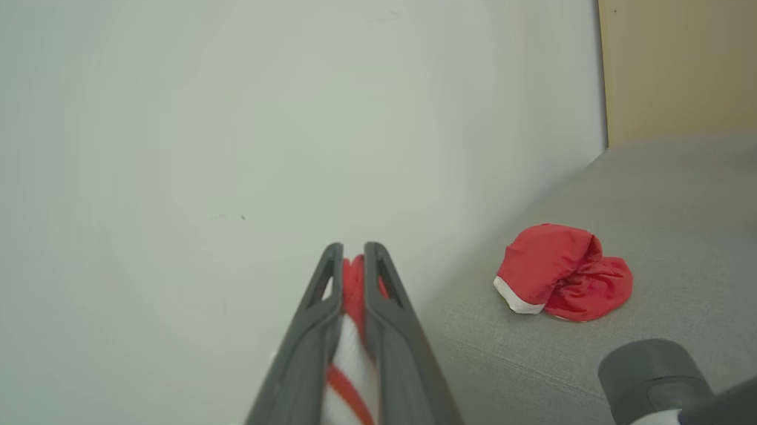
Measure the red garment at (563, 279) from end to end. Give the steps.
True size ≈ 13.0 cm
Edge pixels: (558, 316), (572, 227)
Size in the image = √((572 - 558)² + (316 - 227)²) = 90 px
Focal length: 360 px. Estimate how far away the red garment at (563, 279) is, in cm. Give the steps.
Depth = focal length · true size / size in the image = 360 · 13.0 / 90 = 52.0 cm
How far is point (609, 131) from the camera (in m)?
1.268
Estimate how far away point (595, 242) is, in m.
0.479
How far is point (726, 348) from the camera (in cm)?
39.4
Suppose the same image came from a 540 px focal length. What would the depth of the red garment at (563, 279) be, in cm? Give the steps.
Depth = focal length · true size / size in the image = 540 · 13.0 / 90 = 78.0 cm
